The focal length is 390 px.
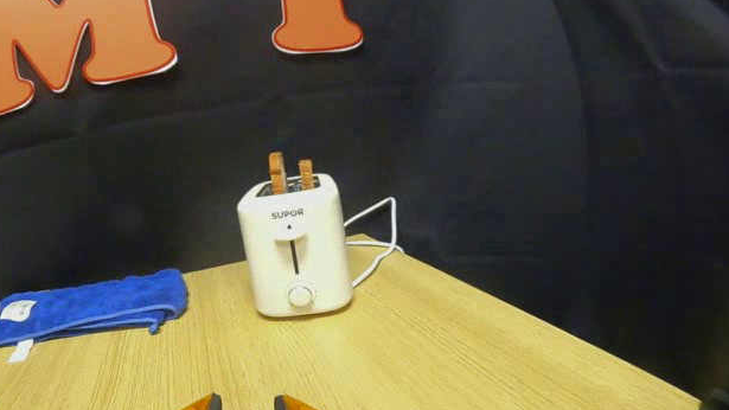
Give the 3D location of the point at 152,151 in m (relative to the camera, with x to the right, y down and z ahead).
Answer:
(-0.339, -0.108, 0.545)

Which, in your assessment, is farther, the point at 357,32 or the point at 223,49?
the point at 357,32

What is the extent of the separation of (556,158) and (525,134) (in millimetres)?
73

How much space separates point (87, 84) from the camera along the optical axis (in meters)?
0.471

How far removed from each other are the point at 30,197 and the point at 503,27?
0.925 meters

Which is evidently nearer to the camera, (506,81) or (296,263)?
(296,263)

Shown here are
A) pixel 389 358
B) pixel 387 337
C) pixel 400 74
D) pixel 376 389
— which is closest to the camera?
pixel 376 389

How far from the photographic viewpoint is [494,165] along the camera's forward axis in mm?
684

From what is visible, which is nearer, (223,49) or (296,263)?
(296,263)

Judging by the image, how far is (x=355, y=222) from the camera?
29.27 inches

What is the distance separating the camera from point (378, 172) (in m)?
0.729

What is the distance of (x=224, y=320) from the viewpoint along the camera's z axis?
1.453 ft

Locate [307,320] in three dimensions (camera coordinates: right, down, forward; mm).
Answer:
(-63, 157, 434)

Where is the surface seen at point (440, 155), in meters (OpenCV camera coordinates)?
(0.153, -0.108, 0.737)

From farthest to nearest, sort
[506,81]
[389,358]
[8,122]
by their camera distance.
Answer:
[506,81]
[8,122]
[389,358]

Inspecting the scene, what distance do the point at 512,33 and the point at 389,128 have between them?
330 mm

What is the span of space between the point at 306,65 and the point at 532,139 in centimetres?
42.4

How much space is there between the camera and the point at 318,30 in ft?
2.004

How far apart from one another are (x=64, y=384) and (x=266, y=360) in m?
0.233

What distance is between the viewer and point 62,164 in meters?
0.480

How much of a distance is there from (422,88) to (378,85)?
0.314 ft

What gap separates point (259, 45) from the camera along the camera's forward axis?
1.902ft

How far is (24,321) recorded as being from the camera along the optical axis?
375 millimetres
